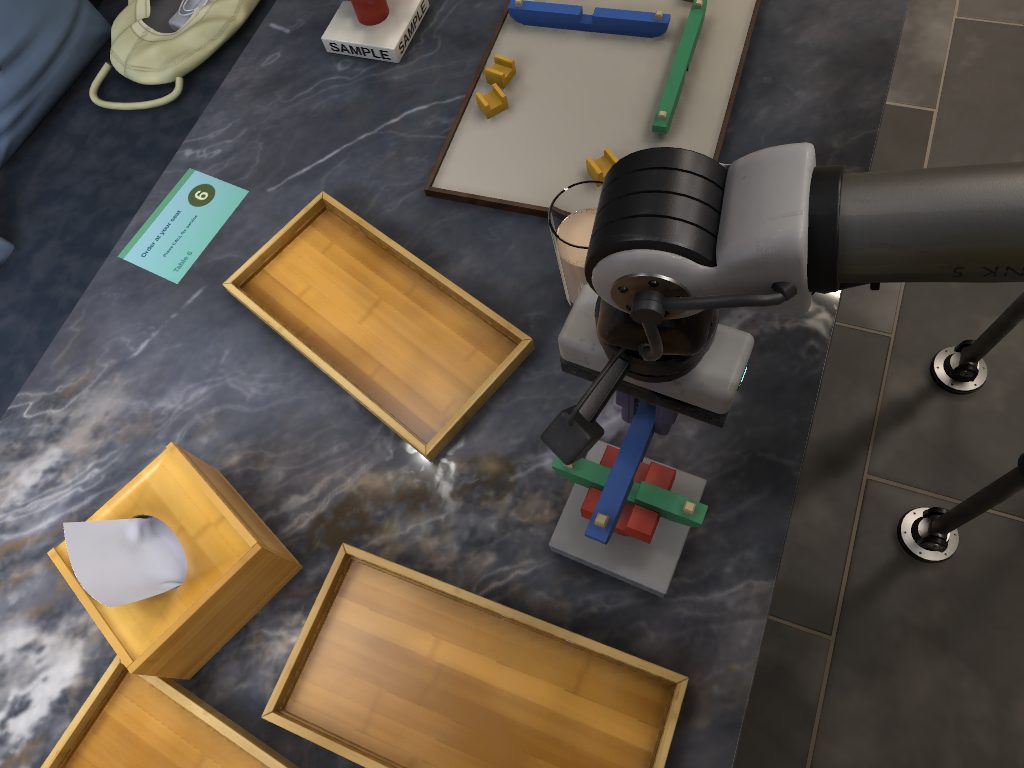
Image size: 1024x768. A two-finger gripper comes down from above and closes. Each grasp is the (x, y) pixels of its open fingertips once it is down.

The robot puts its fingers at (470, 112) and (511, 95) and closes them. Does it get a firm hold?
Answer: Yes

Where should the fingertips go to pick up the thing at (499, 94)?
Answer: [[473, 115], [510, 95]]

